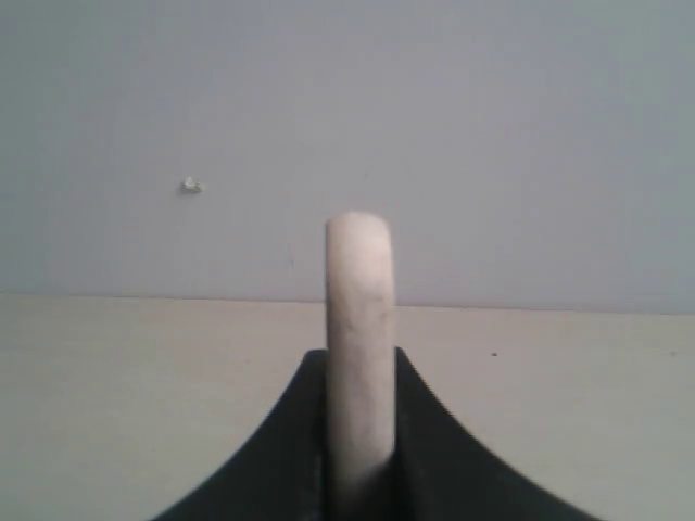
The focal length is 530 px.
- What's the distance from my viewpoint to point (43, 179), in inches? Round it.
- About 22 in
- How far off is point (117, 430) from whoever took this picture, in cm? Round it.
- About 40 cm
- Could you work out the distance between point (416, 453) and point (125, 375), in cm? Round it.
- About 45 cm
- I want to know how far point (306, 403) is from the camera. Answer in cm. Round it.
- About 9 cm
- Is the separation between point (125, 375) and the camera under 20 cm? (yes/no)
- No
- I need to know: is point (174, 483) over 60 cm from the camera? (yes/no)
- No
